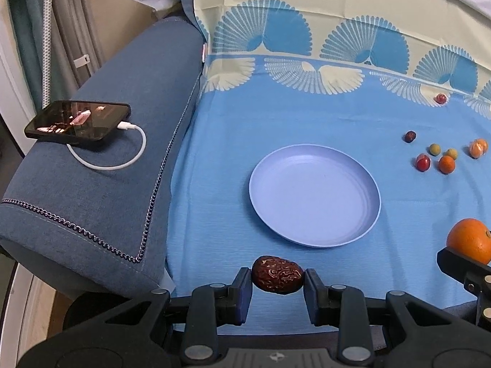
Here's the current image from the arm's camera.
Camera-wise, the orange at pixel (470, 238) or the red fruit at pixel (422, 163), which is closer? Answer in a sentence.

It's the orange.

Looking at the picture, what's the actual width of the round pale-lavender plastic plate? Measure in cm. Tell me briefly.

Maybe 19.9cm.

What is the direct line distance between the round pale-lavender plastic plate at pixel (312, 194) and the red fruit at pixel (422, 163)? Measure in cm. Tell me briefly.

Approximately 23.4cm.

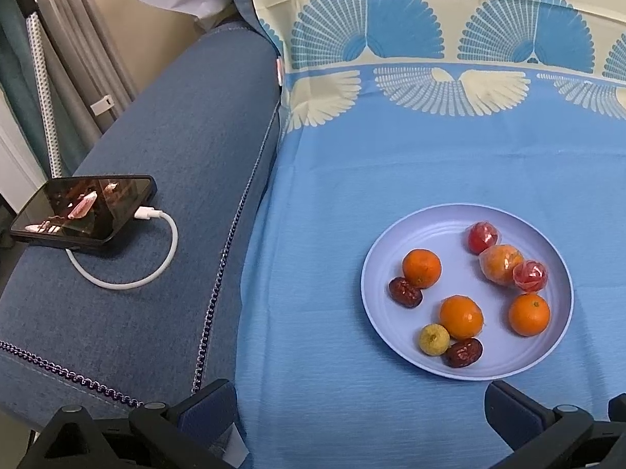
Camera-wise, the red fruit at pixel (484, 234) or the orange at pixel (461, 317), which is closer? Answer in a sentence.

It's the orange.

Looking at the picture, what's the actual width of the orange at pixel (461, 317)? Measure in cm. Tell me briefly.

Maybe 4.0cm.

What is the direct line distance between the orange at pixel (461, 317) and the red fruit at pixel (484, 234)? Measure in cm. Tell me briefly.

Approximately 10.3cm.

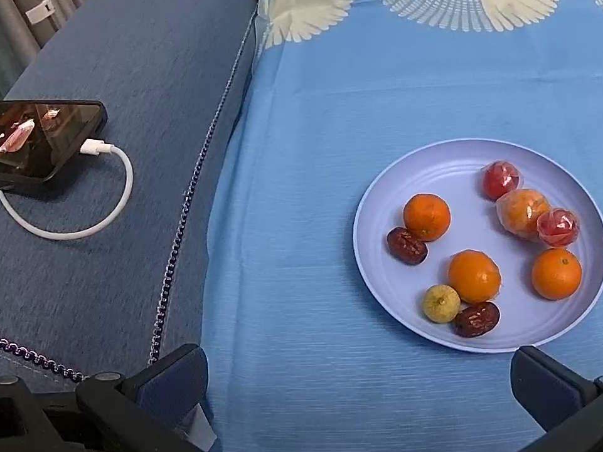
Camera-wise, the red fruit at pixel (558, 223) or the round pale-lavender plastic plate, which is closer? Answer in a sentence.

It's the red fruit.

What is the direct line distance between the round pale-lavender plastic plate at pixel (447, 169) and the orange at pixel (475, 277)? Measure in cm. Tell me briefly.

Approximately 12.1cm.

